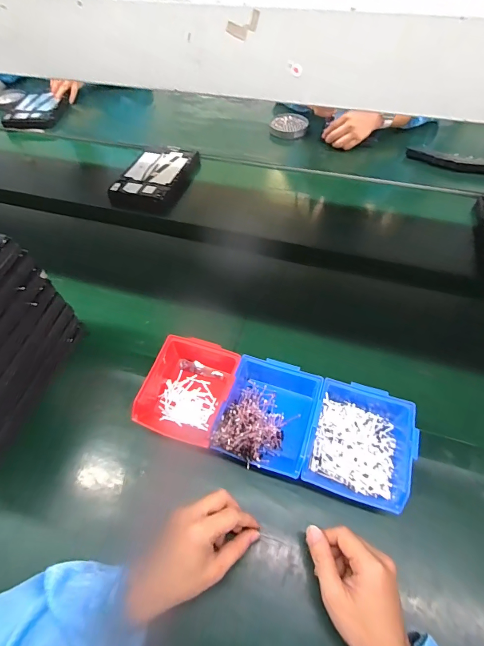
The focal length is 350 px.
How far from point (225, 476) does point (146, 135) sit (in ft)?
4.243

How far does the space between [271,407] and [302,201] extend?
2.786ft

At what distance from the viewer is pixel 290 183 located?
3.791 ft

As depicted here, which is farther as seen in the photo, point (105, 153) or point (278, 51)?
point (105, 153)

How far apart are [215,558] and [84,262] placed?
4.073ft

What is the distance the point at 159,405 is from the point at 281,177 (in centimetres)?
89.8

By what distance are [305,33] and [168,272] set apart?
4.357 ft

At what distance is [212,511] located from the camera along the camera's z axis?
0.403 metres

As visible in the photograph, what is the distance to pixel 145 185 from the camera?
2.773 feet

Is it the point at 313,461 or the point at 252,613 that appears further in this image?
the point at 313,461

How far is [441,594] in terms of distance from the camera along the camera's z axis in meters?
0.396

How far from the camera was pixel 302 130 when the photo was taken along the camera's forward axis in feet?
3.307

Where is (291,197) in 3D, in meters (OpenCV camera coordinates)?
(0.164, -0.420, 1.173)

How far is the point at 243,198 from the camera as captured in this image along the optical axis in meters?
1.219

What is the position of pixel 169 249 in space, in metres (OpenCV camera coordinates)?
(-0.304, -0.306, 1.471)

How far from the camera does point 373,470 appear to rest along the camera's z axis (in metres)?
0.453

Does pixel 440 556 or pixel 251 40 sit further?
pixel 440 556

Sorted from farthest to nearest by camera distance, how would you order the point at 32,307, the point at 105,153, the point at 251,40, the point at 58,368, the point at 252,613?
the point at 105,153 → the point at 58,368 → the point at 32,307 → the point at 252,613 → the point at 251,40

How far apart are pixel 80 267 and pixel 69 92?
59.2cm

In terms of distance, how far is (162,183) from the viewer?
33.91 inches

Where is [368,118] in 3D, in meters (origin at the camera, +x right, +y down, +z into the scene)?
(0.332, -0.534, 0.919)

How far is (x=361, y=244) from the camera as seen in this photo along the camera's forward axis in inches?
45.71

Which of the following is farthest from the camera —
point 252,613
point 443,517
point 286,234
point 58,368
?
point 286,234
